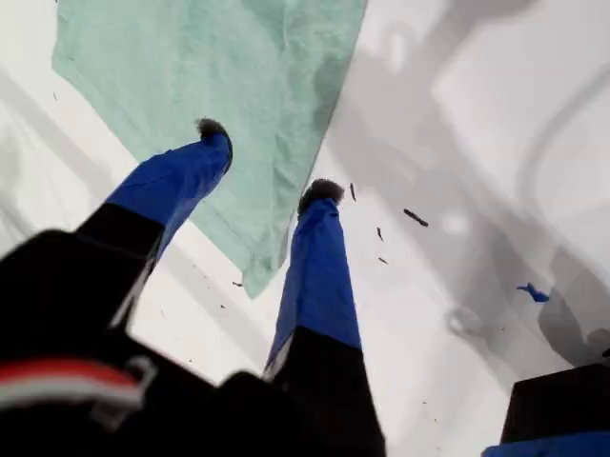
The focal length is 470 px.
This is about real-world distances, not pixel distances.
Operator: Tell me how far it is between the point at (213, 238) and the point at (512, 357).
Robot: roughly 219 millimetres
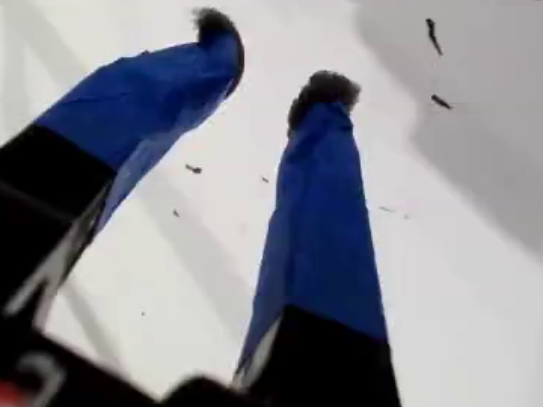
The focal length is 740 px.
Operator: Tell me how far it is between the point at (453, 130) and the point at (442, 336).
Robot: roughly 62 millimetres
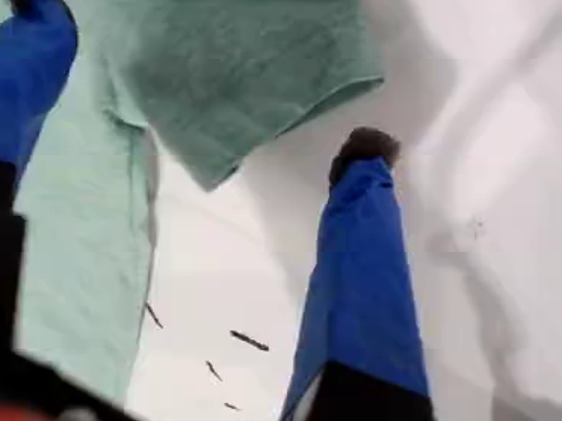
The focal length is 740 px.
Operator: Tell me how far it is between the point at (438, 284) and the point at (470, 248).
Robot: roughly 19 millimetres
